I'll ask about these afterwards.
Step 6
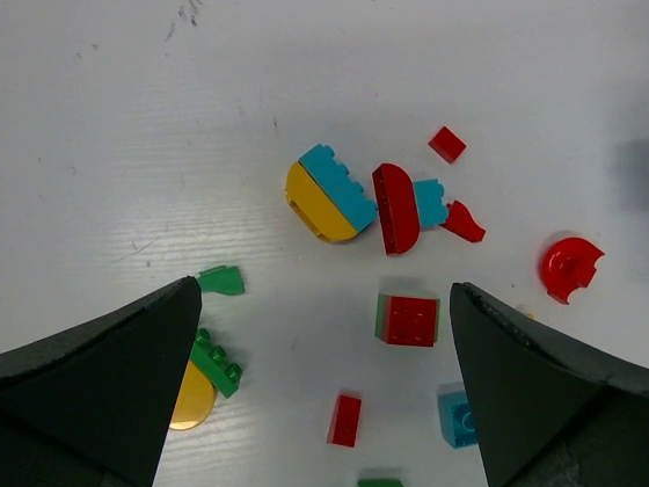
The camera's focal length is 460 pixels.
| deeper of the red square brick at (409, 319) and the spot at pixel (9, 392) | the red square brick at (409, 319) |
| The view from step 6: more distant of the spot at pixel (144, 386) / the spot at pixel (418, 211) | the spot at pixel (418, 211) |
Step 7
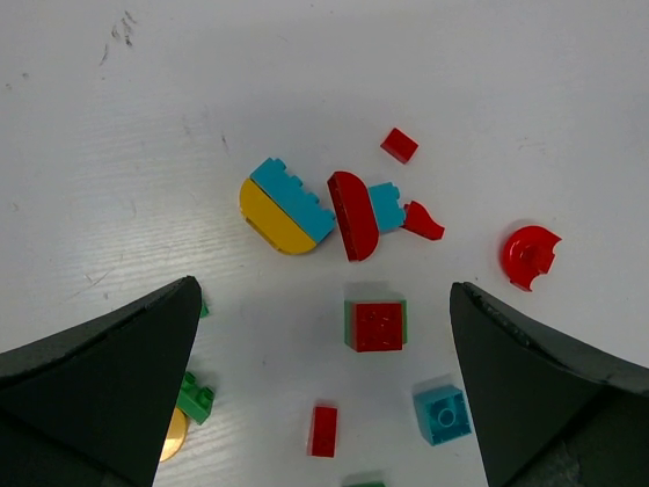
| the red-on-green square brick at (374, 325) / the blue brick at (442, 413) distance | 89 millimeters |
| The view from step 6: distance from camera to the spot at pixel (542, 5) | 368 millimeters |
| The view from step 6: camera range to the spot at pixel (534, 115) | 360 millimeters |
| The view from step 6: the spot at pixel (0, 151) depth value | 310 millimeters |
